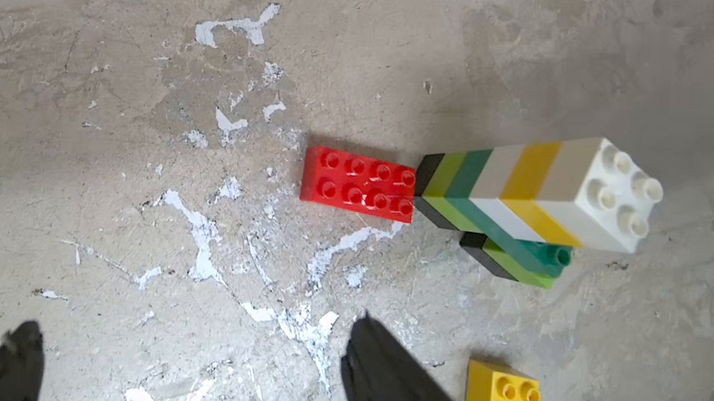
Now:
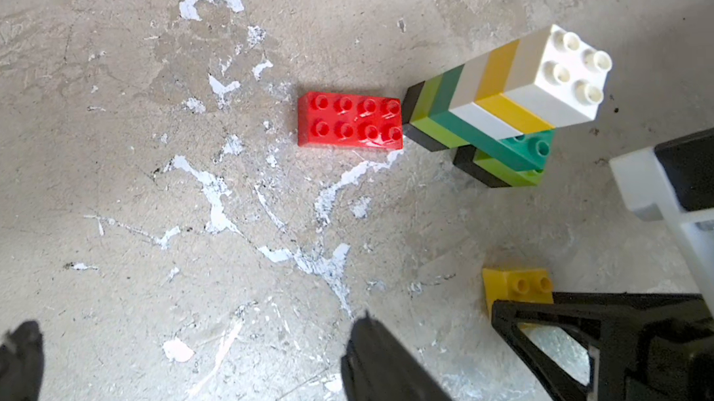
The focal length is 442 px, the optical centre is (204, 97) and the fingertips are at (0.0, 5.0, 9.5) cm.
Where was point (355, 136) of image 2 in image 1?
[363, 202]
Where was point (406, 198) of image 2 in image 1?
[404, 274]
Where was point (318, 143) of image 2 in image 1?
[321, 202]
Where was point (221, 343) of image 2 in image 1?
[188, 399]
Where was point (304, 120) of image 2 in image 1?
[310, 175]
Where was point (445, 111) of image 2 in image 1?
[464, 197]
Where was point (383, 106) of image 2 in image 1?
[396, 174]
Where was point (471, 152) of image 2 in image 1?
[482, 240]
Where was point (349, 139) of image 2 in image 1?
[356, 204]
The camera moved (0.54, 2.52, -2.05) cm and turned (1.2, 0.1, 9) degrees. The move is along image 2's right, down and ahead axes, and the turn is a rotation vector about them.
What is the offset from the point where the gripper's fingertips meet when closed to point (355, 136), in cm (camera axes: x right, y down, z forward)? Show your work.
Same point in image 1: (363, 202)
Lens distortion: small, but non-square pixels can throw off triangulation
Estimated depth ≈ 28.1 cm
Right of the camera ≈ 9.6 cm
Down from the camera ≈ 2.3 cm
From the fingertips = (right, down, depth) − fingertips = (9.6, 2.3, 28.1) − (0.0, 5.0, 9.5) = (9.6, -2.7, 18.6) cm
Between the fingers? no
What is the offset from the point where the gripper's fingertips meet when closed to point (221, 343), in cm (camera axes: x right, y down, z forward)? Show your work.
Same point in image 1: (188, 399)
Lens distortion: small
Without the rotation = (188, 399) rotated by (-1.2, -0.1, -9) degrees = (236, 412)
Disparity in y = 412 − 343 = 69 px
Pixels from centre = 412 − 97 = 315 px
Depth = (focal length × move down − pixels from centre × move ahead) ÷ disparity = (442 × 2.52 − 315 × (-2.05)) ÷ 69 = (1113.84 − (-645.75)) ÷ 69 = 1759.59 ÷ 69 = 25.5 cm
Right of the camera ≈ 1.0 cm
Down from the camera ≈ 13.3 cm
From the fingertips = (right, down, depth) − fingertips = (1.0, 13.3, 25.5) − (0.0, 5.0, 9.5) = (1.0, 8.3, 16.0) cm
Between the fingers? no
